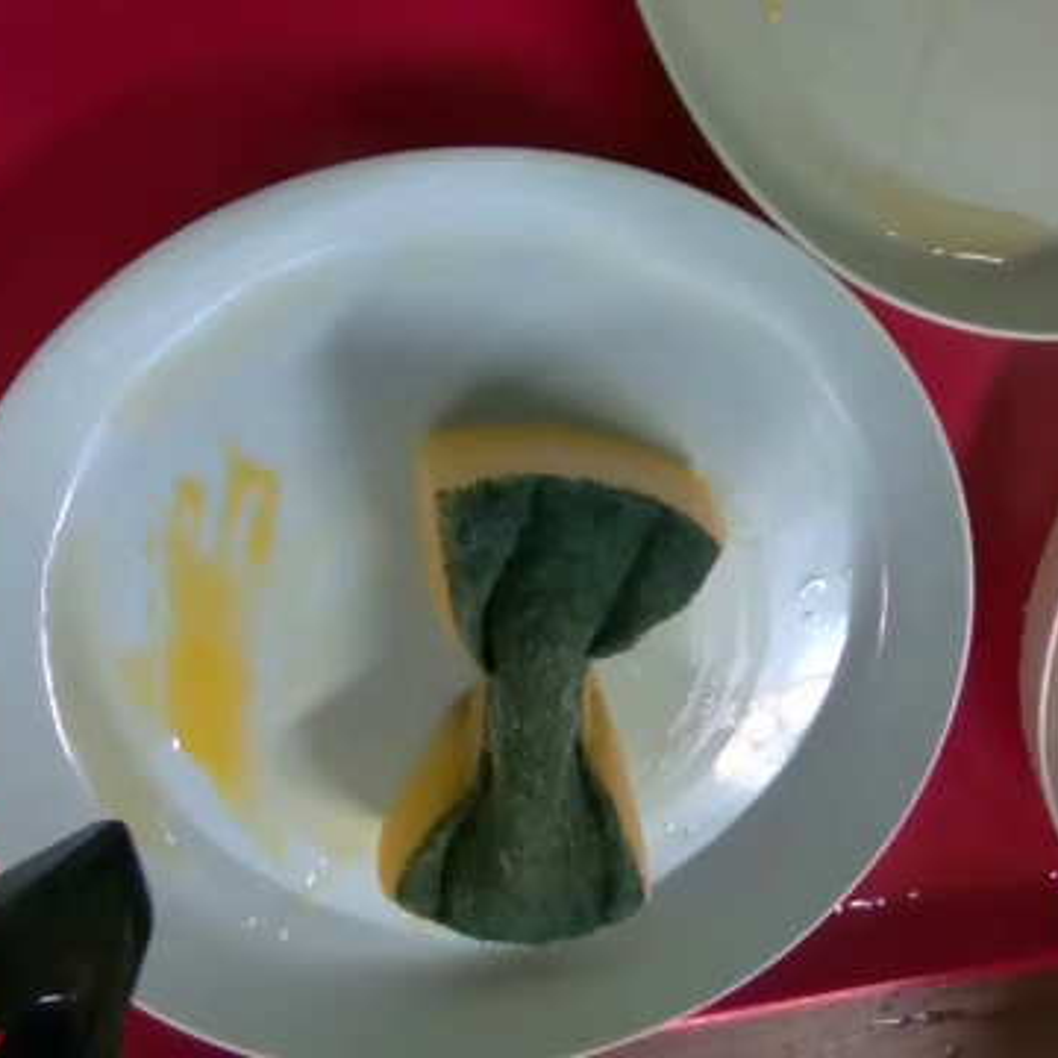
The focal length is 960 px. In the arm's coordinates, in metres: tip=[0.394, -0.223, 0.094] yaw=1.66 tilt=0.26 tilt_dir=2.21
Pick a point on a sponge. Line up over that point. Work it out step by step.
Sponge: at (574, 539)
Where the gripper would land: (527, 609)
Offset right in the image: about 0.008 m
Offset up in the image: about 0.012 m
Image right, in the arm's axes = (cos(yaw), sin(yaw)) = (cos(1.66), sin(1.66)) = (-0.089, 0.996)
Image up, in the arm's axes = (-sin(yaw), cos(yaw)) = (-0.996, -0.089)
Move = offset right * image right + offset up * image up = 0.008 * (-0.089, 0.996) + 0.012 * (-0.996, -0.089) = (-0.013, 0.007) m
Target = tip + move = (0.394, -0.223) + (-0.013, 0.007) = (0.381, -0.216) m
Length of the move = sqrt((-0.013)^2 + 0.007^2) = 0.015 m
Lined up before the move (within 0.02 m)? 0.015 < 0.02, so yes
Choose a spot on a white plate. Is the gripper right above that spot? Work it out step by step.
White plate: at (424, 292)
Where the gripper would land: (527, 609)
Offset right in the image: about -0.014 m
Offset up in the image: about 0.049 m
Image right, in the arm's axes = (cos(yaw), sin(yaw)) = (cos(1.66), sin(1.66)) = (-0.089, 0.996)
Image up, in the arm's axes = (-sin(yaw), cos(yaw)) = (-0.996, -0.089)
Move = offset right * image right + offset up * image up = -0.014 * (-0.089, 0.996) + 0.049 * (-0.996, -0.089) = (-0.048, -0.018) m
Target = tip + move = (0.394, -0.223) + (-0.048, -0.018) = (0.346, -0.241) m
Length of the move = sqrt((-0.048)^2 + (-0.018)^2) = 0.051 m
Lined up (within 0.02 m)? 0.051 >= 0.02, so no
